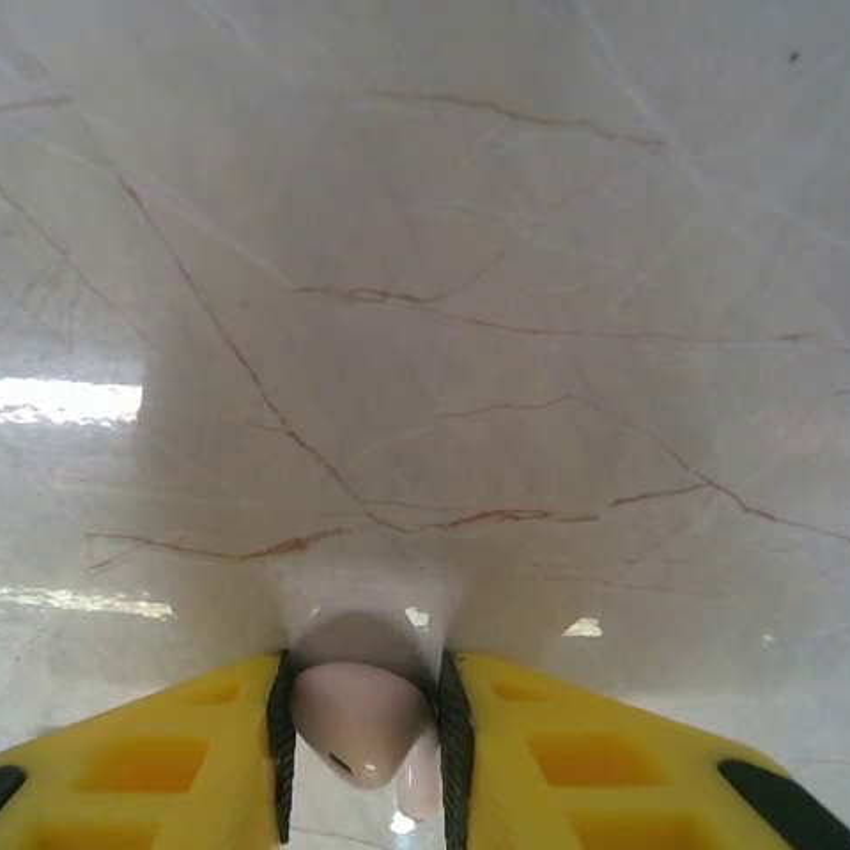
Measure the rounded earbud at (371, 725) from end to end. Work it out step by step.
Real span ≈ 1.7 cm
Endpoints: (312, 666), (406, 760)
Apparent span = √((406 − 312)² + (760 − 666)²) = 133 px
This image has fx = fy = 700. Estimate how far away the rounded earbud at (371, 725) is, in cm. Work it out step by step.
Depth = focal length × real span ÷ apparent span = 700 × 1.7 ÷ 133 = 8.9 cm
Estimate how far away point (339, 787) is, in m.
0.105
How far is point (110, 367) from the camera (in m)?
0.068
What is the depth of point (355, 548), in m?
0.080
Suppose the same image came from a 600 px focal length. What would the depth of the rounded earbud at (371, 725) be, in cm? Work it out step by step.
Depth = focal length × real span ÷ apparent span = 600 × 1.7 ÷ 133 = 7.7 cm
